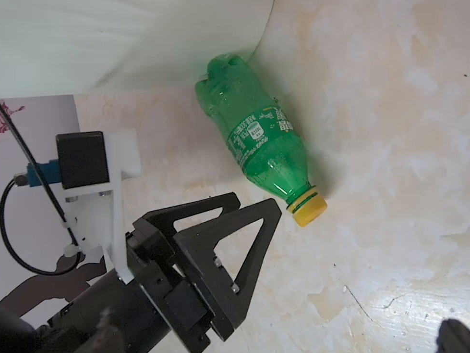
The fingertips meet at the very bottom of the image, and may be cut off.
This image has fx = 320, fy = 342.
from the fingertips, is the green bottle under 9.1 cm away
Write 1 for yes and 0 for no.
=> 0
